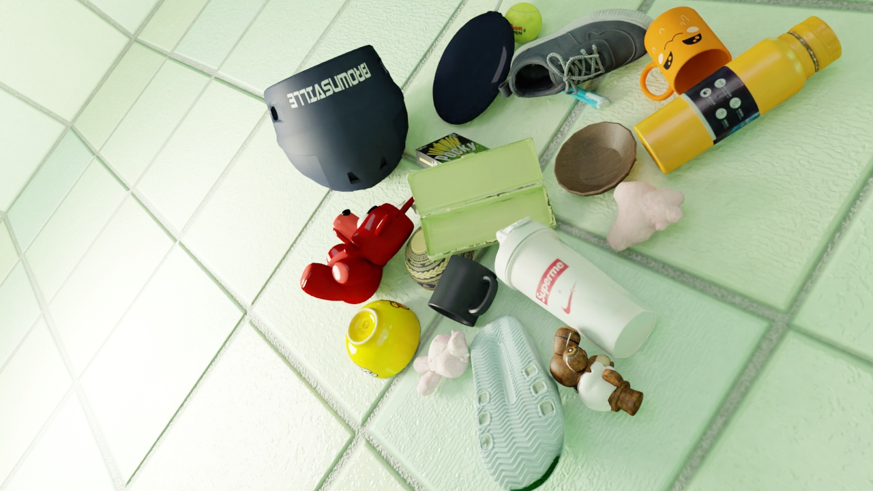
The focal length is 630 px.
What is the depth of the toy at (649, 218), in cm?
77.3
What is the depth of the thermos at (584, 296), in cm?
77.4
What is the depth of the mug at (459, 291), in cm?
85.7
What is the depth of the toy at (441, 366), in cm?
85.5
